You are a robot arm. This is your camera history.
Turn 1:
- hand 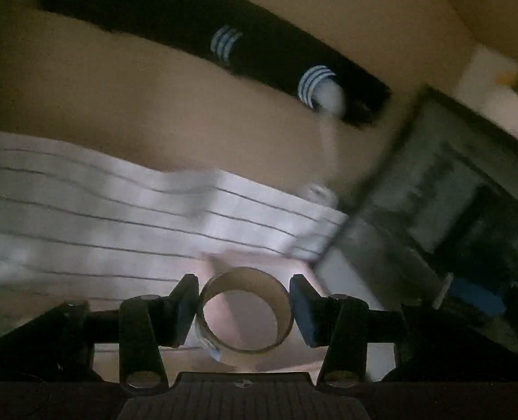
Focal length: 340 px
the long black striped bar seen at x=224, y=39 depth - 342 mm.
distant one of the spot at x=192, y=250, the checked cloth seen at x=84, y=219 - The spot at x=192, y=250.
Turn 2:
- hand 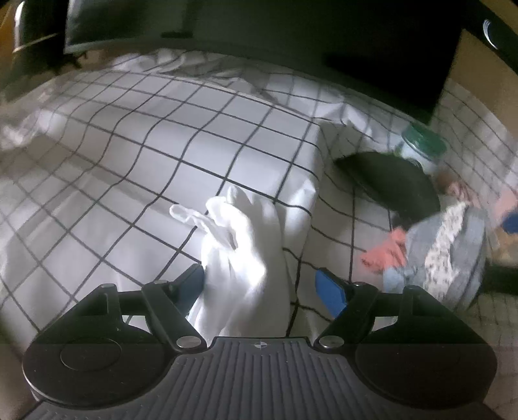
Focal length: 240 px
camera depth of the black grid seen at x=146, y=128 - 238 mm.
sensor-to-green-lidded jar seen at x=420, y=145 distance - 265 mm.
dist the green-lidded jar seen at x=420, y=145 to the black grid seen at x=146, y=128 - 338 mm.
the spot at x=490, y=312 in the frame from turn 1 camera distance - 328 mm.
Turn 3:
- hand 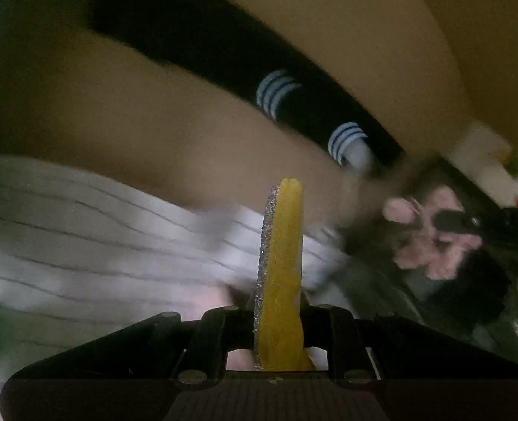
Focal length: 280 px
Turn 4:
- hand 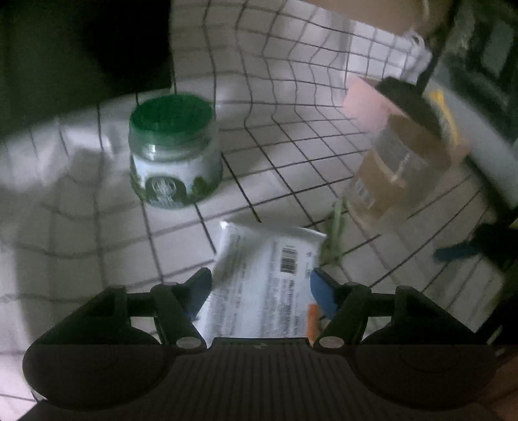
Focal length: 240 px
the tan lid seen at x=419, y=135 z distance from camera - 169 mm.
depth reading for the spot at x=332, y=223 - 235 mm.
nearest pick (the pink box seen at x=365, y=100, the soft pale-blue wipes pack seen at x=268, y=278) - The soft pale-blue wipes pack.
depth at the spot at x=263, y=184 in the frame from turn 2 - 219 mm.
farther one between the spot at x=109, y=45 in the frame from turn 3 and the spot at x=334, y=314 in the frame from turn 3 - The spot at x=109, y=45 in the frame from turn 3.
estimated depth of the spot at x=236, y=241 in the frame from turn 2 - 162 mm.
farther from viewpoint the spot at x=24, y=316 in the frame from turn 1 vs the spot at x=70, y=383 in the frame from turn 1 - The spot at x=24, y=316 in the frame from turn 1.
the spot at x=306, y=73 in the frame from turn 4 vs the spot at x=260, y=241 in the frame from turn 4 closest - The spot at x=260, y=241 in the frame from turn 4.
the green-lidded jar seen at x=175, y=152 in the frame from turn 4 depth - 166 mm.
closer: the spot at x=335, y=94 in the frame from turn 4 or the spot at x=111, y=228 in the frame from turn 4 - The spot at x=111, y=228 in the frame from turn 4.
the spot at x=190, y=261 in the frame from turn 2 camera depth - 176 mm.
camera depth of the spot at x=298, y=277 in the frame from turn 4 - 191 mm.
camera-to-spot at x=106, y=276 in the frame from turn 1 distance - 402 mm.
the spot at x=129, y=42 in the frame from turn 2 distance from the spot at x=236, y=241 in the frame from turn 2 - 429 mm.
